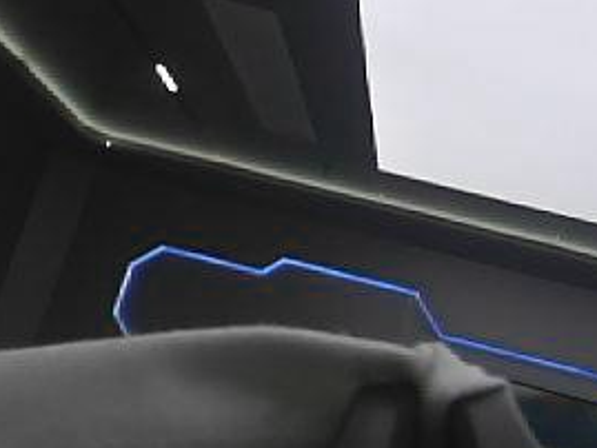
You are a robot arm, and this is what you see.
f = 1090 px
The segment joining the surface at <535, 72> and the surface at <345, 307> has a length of 7.1 feet.
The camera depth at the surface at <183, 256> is 16.0 feet.
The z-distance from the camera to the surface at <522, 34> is 8.5 feet.
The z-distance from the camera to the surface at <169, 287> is 15.9 feet.
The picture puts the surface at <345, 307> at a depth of 15.6 feet.
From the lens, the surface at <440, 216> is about 14.3 feet away.
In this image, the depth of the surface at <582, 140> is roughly 10.1 feet.
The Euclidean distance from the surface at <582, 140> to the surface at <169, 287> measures 7.5 feet.
